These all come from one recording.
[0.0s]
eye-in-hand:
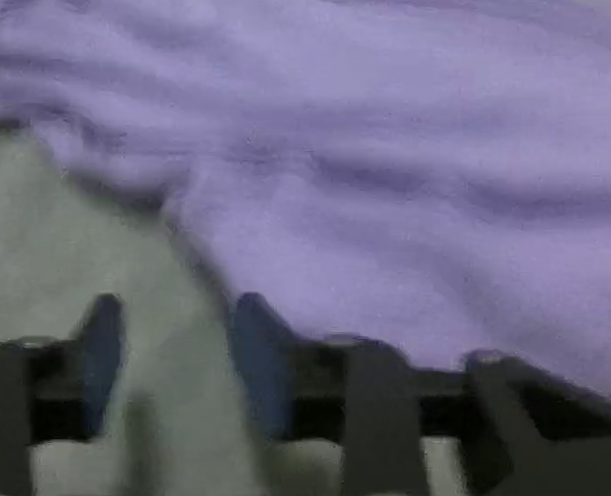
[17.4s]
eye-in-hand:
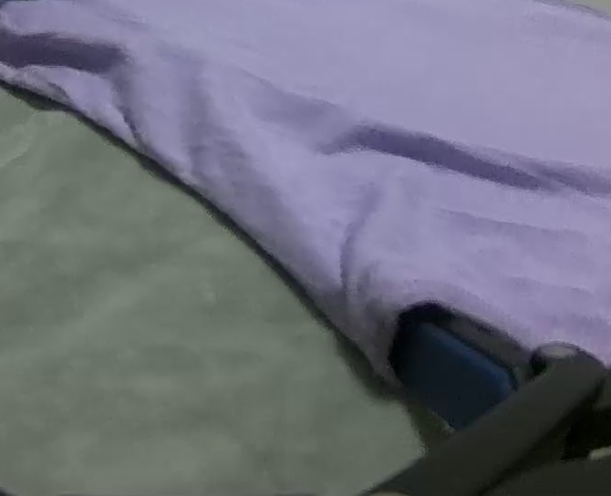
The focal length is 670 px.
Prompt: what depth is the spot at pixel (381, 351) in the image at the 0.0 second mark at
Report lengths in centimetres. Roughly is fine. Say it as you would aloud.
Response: ten centimetres

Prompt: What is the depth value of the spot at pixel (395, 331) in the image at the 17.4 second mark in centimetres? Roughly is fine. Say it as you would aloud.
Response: thirteen centimetres

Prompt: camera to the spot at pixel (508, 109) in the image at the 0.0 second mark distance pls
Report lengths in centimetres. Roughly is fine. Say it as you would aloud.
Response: twenty-three centimetres

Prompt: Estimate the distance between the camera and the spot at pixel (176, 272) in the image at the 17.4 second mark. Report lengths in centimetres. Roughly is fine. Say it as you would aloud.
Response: sixteen centimetres

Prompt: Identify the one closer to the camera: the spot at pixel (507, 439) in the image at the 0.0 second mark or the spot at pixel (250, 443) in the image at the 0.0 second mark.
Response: the spot at pixel (507, 439) in the image at the 0.0 second mark

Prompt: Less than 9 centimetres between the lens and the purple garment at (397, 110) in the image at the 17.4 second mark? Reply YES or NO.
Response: NO

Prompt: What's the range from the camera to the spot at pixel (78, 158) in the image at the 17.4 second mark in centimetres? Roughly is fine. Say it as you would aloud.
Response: nineteen centimetres

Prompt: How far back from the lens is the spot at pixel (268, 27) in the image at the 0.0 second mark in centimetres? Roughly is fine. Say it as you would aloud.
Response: twenty-seven centimetres

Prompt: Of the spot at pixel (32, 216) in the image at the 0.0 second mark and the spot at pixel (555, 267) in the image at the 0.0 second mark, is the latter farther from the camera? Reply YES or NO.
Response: NO

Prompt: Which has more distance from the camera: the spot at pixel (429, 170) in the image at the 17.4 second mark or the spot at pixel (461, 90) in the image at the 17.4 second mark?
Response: the spot at pixel (461, 90) in the image at the 17.4 second mark

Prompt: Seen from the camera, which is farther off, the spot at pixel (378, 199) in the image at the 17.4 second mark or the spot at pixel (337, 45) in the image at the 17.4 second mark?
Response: the spot at pixel (337, 45) in the image at the 17.4 second mark

